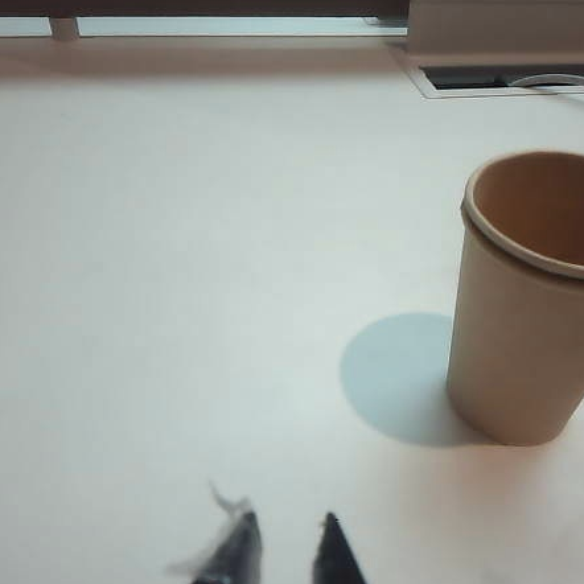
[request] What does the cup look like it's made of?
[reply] It looks like it's made of paper or thin card.
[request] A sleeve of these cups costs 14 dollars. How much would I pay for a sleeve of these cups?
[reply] A sleeve of these cups costs 14 dollars.
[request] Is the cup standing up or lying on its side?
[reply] Standing upright
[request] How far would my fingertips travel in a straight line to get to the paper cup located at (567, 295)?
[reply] 12.0 centimetres.
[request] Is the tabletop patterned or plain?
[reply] Plain, with no pattern
